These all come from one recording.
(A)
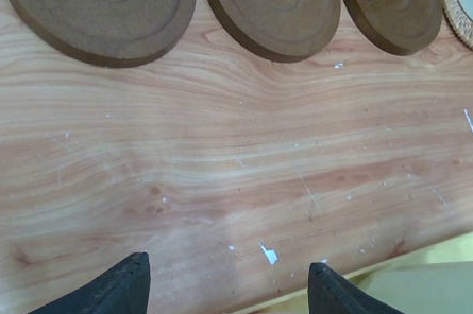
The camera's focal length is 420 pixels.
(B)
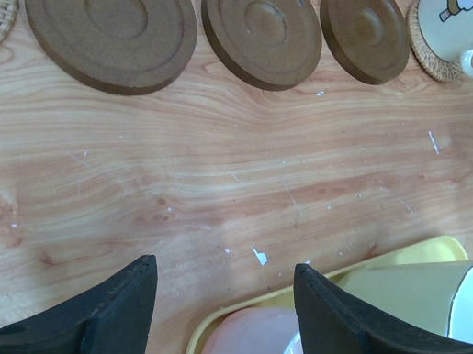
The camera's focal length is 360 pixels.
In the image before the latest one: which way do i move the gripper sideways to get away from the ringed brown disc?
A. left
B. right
B. right
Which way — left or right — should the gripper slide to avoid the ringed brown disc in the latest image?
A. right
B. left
A. right
